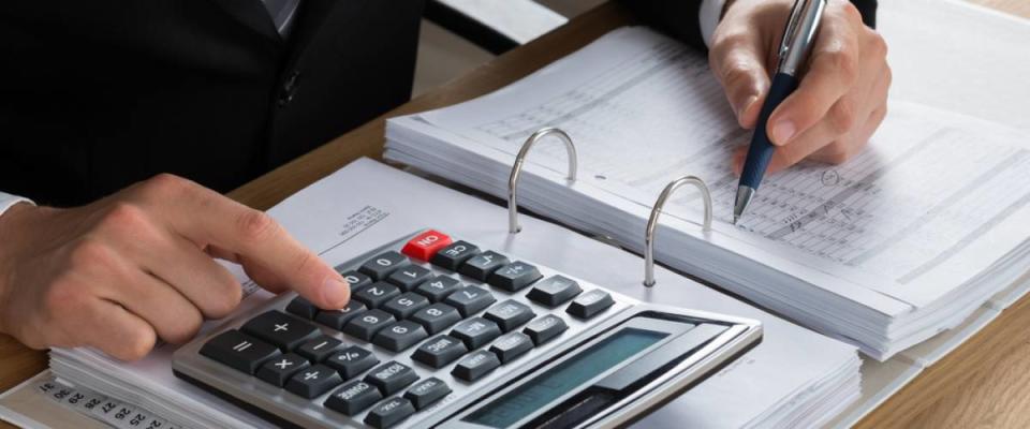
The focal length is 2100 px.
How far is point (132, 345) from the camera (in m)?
0.849
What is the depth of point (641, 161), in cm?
101.7
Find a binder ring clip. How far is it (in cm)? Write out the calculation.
Location: (659, 211)
Endpoints: (644, 284), (696, 177)
Size in the image = √((696 − 644)² + (284 − 177)²) = 119 px
Physical size ≈ 5.2 cm
Distance from the camera = focal length × physical size ÷ size in the image = 2100 × 5.2 ÷ 119 = 91.8 cm
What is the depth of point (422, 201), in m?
0.991
